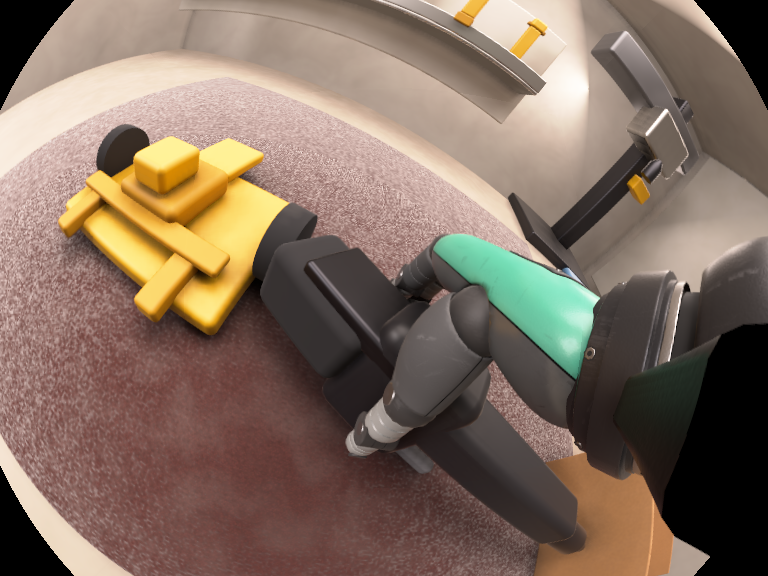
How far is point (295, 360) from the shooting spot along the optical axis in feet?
0.749

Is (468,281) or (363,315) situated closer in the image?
(468,281)

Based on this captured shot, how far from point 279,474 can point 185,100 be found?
0.801 meters

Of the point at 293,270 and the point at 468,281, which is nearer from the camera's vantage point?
the point at 468,281

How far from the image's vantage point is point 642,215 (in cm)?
145.2

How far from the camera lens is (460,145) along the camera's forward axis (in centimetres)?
165.7

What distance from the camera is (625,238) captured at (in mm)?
1643

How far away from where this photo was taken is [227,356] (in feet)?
0.641

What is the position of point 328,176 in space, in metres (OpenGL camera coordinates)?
(-0.104, 0.210, -0.441)

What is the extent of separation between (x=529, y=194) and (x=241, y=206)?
2.137 metres

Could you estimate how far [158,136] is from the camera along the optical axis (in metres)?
0.284

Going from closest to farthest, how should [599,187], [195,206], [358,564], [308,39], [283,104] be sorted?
[358,564], [195,206], [283,104], [599,187], [308,39]

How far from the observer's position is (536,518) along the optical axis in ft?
0.415

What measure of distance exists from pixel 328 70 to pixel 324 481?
7.302ft

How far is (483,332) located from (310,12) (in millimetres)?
1429

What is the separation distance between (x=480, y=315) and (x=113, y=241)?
32.4cm

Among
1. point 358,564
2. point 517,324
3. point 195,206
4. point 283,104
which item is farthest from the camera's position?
point 283,104

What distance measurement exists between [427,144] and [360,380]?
3.656ft

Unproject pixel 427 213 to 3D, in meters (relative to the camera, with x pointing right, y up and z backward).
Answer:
(0.096, 0.164, -0.540)

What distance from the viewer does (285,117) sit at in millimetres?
527

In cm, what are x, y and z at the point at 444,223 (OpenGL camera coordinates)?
(13.7, 14.6, -55.3)

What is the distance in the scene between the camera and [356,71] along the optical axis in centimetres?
139.2
